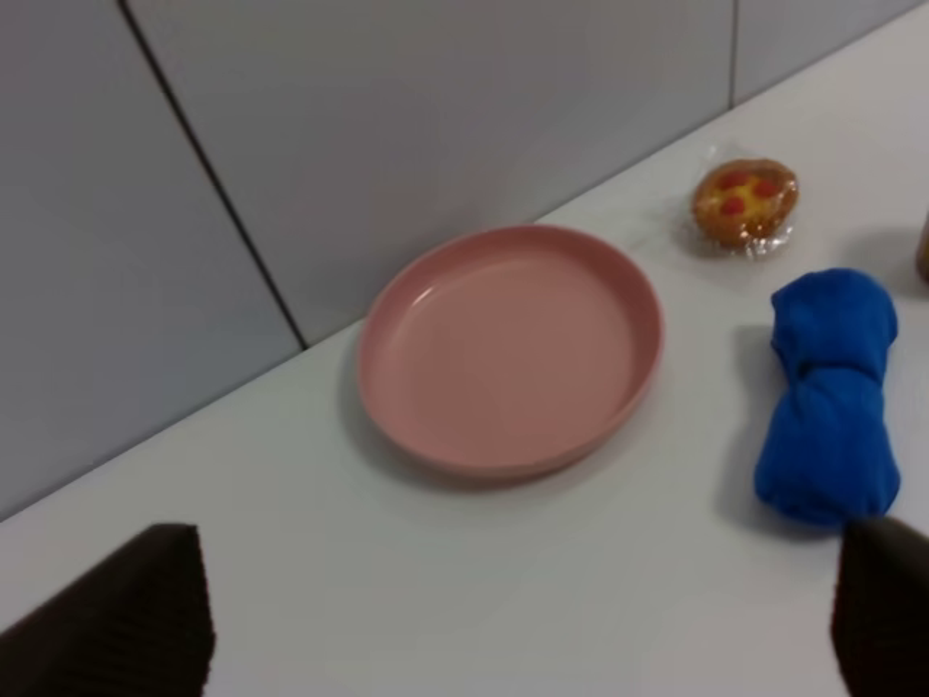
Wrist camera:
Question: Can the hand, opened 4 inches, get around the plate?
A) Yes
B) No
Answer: B

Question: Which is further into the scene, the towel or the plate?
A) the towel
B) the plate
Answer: B

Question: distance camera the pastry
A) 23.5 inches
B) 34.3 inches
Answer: A

